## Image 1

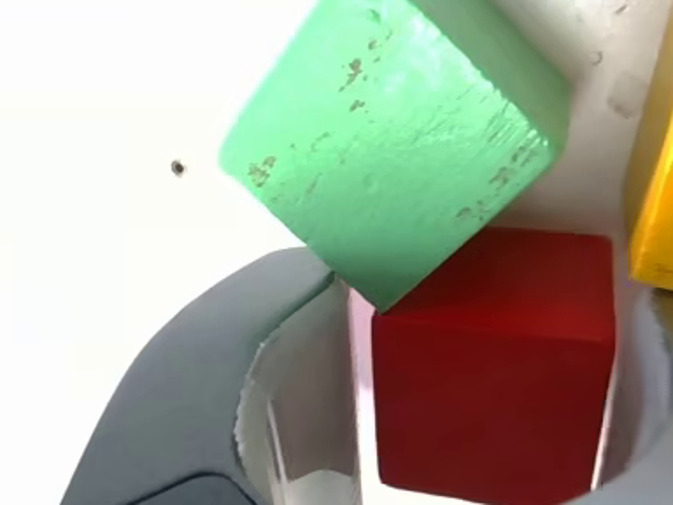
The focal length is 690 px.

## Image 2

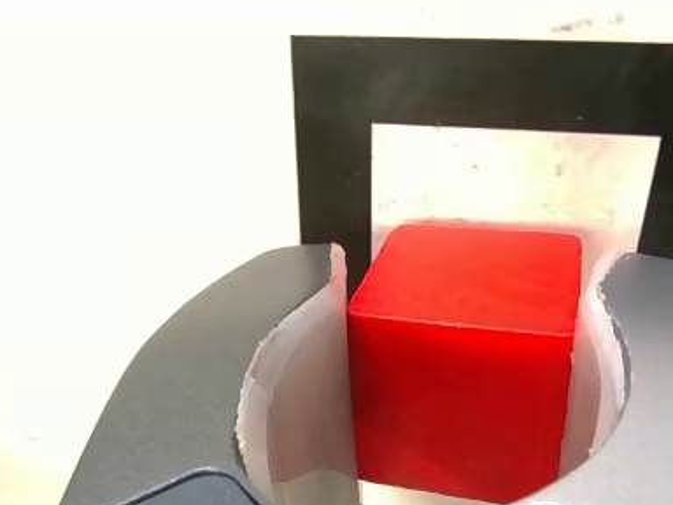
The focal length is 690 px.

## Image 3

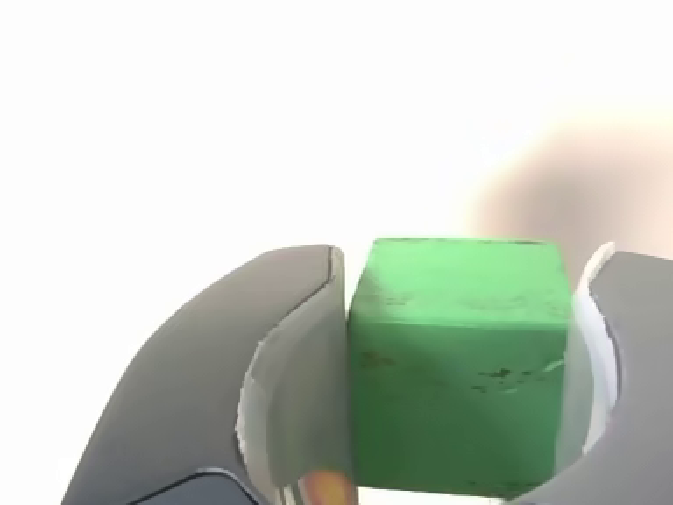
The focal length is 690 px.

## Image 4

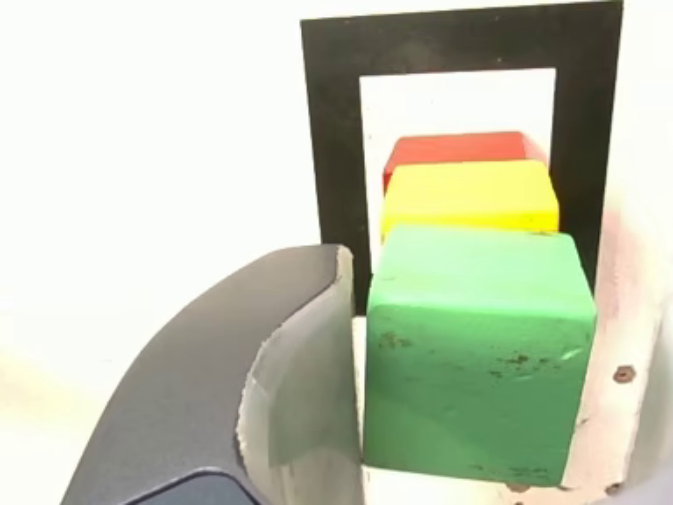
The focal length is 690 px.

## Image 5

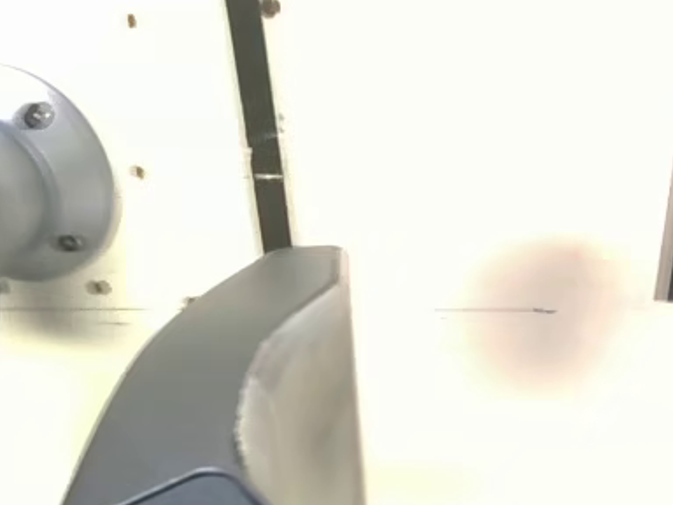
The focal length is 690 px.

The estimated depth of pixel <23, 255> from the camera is 328 millimeters.
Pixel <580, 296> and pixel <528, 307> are 25 millimeters apart.
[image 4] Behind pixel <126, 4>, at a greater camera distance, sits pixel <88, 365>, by 65 millimeters.
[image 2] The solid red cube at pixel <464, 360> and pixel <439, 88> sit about 65 millimeters from each other.
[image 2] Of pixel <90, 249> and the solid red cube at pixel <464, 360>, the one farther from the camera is pixel <90, 249>.
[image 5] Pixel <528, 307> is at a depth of 327 millimeters.
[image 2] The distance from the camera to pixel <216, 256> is 181 millimeters.
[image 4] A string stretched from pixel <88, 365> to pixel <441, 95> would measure 190 millimeters.
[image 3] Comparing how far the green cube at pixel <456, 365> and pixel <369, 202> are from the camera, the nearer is the green cube at pixel <456, 365>.
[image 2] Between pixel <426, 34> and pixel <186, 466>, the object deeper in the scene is pixel <426, 34>.
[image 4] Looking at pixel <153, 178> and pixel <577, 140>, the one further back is pixel <153, 178>.
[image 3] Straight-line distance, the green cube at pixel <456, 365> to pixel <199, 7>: 195 millimeters.
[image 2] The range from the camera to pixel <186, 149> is 170 millimeters.
